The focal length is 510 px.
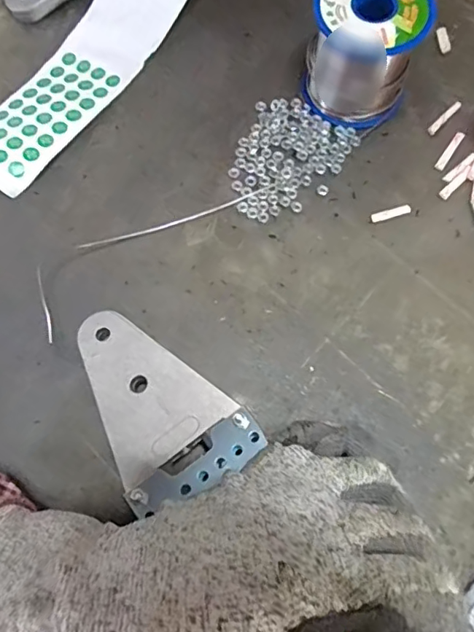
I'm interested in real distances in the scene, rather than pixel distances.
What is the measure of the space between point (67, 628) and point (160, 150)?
0.265 m

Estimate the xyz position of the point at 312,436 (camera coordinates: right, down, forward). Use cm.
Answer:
(3.0, 4.8, 20.3)

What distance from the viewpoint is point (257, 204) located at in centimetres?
31.4

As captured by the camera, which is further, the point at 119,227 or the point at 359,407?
the point at 119,227

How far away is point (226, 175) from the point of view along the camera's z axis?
32.1cm

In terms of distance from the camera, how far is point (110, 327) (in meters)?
0.280

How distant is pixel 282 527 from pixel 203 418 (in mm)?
101

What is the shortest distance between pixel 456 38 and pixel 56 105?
0.896ft

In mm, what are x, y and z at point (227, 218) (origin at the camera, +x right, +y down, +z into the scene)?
(-6, -60, 313)

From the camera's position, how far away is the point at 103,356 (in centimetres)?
27.2

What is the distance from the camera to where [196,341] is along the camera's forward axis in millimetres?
292

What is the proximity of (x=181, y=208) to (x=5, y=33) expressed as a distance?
0.625 ft

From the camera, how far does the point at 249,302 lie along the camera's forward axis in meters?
0.296

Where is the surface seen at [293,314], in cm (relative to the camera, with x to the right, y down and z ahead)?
(3.2, -0.1, 29.5)

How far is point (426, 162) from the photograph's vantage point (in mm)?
322

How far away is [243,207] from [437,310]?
5.07 inches

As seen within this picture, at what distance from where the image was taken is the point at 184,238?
0.310 meters

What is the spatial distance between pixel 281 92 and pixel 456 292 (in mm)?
173

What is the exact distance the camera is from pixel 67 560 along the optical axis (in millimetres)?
172

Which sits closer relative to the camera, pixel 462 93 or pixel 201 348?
pixel 201 348

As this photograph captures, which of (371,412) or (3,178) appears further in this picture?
(3,178)
